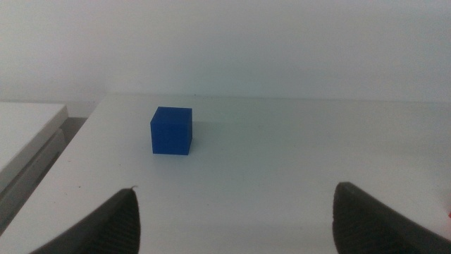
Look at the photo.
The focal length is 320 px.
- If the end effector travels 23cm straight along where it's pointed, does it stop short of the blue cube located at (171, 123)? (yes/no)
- Yes
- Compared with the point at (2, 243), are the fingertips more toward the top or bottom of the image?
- Top
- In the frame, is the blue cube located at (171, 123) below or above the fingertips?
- Above
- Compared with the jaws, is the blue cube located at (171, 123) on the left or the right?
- Left
